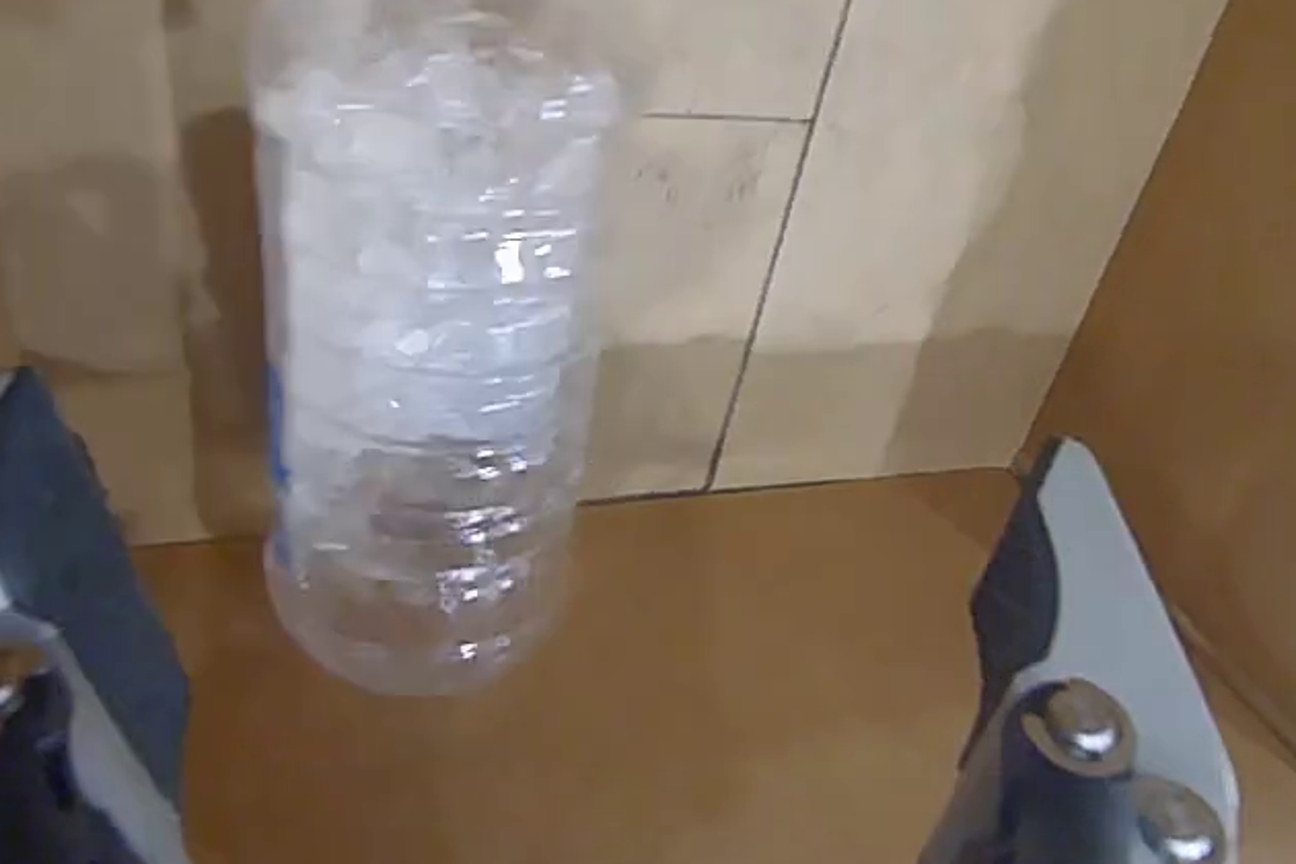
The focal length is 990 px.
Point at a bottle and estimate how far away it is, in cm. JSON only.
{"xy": [441, 108], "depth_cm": 15.3}
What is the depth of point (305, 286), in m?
0.17
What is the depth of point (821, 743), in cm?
22.3
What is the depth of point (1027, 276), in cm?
28.1
